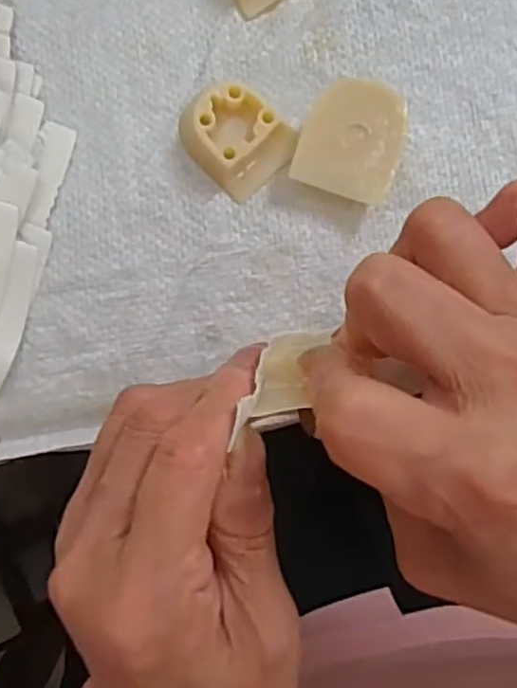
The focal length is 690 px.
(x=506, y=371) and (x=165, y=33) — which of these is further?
(x=165, y=33)

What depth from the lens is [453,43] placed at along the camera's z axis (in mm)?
286

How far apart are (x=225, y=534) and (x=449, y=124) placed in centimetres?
19.4

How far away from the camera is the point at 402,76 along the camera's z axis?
0.285 m

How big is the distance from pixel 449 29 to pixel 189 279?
0.153m

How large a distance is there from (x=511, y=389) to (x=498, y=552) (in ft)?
0.117

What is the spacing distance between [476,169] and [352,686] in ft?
0.681

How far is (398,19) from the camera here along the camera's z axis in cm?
28.5

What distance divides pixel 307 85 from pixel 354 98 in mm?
28

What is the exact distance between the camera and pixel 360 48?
285mm

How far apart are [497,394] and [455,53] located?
7.29 inches

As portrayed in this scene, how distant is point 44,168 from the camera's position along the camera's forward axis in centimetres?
27.5

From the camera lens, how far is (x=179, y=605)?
16.8 cm

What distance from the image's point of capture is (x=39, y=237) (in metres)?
0.274

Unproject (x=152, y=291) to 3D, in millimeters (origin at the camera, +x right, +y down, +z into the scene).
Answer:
(-43, -22, 277)

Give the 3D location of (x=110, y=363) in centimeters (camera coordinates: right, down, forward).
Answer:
(-5.9, 0.7, 27.7)

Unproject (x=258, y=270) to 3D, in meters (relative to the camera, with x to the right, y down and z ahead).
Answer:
(0.000, -0.031, 0.280)

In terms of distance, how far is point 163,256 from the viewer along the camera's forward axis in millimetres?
279

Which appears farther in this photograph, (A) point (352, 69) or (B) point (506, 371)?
(A) point (352, 69)

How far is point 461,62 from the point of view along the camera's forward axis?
0.286 metres

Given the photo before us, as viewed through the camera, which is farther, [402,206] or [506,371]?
[402,206]
